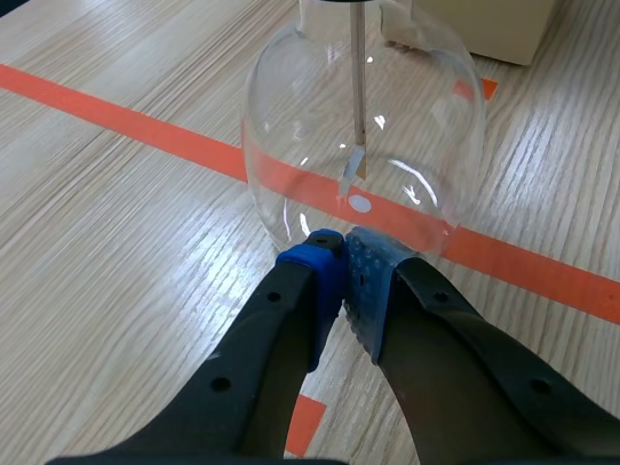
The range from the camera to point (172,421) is 7 cm.
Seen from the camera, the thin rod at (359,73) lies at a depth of 13 cm.
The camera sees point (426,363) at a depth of 10 cm.
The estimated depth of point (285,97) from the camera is 14 cm.
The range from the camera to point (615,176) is 22 cm.
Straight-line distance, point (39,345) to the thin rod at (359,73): 17 cm.
